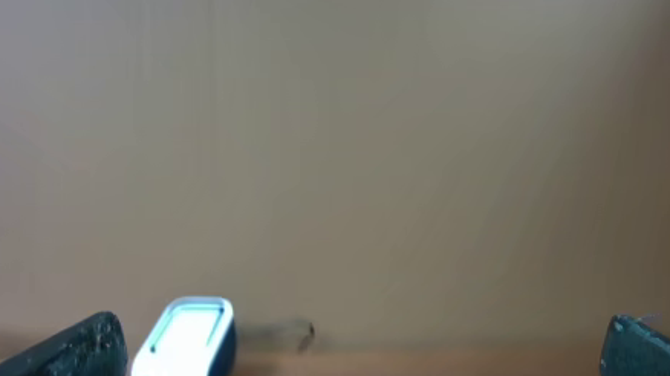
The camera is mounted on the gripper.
Query: What's the camera's distance to the spot at pixel (412, 193)?
Result: 64.1 cm.
Query: How far is the spot at pixel (170, 249) from me, looking through this camera?
Result: 69.5 cm.
Query: What's the camera depth reading for the spot at pixel (138, 344)?
Result: 72.7 cm.
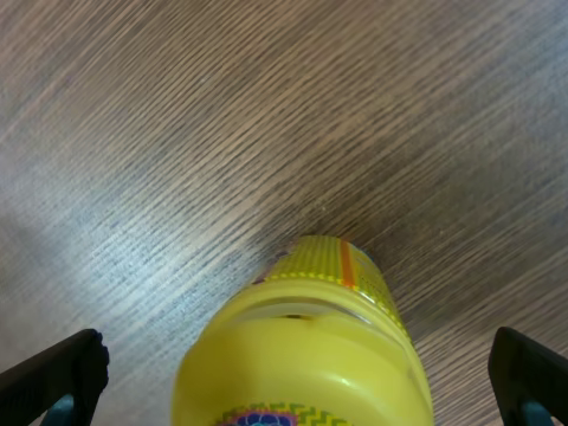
Query: What's the camera's distance to the spot at pixel (135, 135)?
Result: 17.1 cm.
Query: How far is the spot at pixel (546, 37) from me, looking through this camera?
Result: 14.4 cm.
Query: What's the camera depth reading for the spot at pixel (247, 109)?
Result: 16.3 cm.
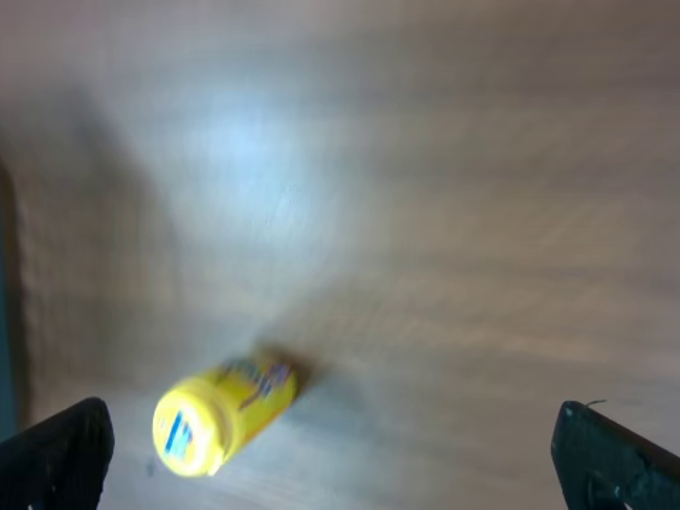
Query: What's the camera's distance to the spot at pixel (616, 98)?
Result: 24.7 cm.
Query: How far is the spot at pixel (268, 342) from me, looking through this camera?
Result: 35.2 cm.
Query: What's the camera depth reading for the spot at pixel (422, 128)?
Result: 28.8 cm.
